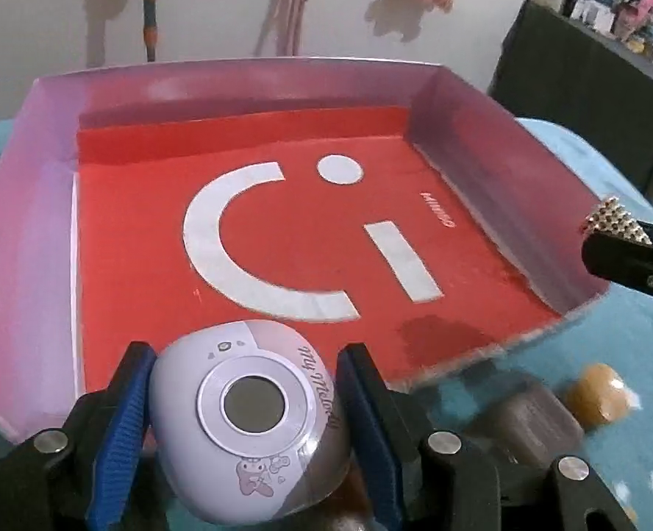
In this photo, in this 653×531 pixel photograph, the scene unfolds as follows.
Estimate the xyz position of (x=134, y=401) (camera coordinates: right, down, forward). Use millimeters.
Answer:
(-42, 31, 92)

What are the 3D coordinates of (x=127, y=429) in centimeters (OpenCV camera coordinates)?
(-4.0, 3.5, 8.5)

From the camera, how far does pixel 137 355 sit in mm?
104

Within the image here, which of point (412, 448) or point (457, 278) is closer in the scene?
point (412, 448)

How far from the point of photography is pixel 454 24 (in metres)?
1.237

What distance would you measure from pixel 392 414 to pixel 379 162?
270 mm

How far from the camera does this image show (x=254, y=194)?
287 millimetres

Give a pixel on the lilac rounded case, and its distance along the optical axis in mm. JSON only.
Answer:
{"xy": [249, 432], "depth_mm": 94}

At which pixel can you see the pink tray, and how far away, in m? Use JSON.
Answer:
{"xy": [14, 270], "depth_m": 0.156}

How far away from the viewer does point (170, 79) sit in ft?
0.878

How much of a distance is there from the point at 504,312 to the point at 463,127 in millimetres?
159

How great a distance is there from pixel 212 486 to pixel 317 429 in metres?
0.026

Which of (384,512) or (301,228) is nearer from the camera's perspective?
(384,512)

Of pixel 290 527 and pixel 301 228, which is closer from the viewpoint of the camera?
pixel 290 527

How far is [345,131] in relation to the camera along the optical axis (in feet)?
1.123

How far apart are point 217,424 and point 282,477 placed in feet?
0.061

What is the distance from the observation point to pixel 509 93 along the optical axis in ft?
4.520

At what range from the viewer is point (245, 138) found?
30.9 cm

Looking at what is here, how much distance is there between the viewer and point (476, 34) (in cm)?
128.7
